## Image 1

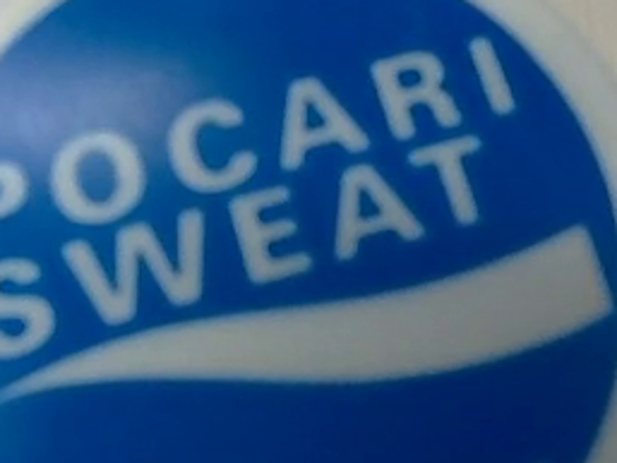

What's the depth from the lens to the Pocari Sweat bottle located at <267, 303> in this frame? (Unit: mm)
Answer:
61 mm
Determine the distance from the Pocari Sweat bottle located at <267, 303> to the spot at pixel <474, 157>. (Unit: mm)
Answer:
18 mm
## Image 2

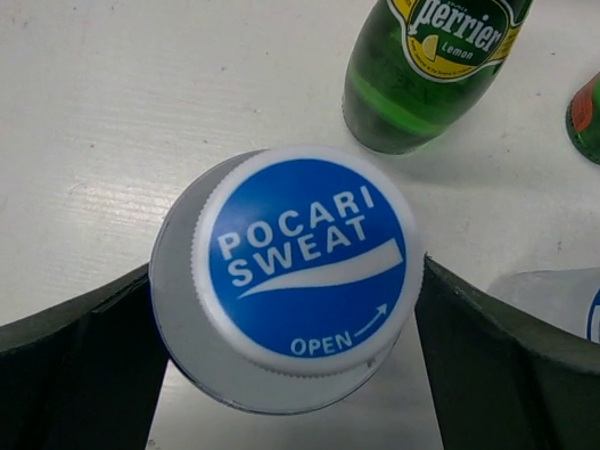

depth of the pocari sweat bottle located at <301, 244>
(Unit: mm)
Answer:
89 mm
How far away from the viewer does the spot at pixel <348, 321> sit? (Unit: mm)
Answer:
86 mm
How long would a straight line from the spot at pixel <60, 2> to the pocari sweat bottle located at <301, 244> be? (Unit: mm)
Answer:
275 mm
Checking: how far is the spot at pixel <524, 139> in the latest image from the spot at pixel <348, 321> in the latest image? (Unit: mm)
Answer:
256 mm
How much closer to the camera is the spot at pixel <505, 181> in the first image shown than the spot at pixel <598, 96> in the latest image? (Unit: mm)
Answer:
196 mm
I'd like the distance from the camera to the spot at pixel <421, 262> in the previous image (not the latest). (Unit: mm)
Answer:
62 mm
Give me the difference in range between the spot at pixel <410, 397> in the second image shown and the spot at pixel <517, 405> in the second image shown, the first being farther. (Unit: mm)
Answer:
183 mm
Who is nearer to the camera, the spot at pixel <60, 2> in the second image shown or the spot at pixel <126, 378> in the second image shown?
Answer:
the spot at pixel <126, 378> in the second image shown
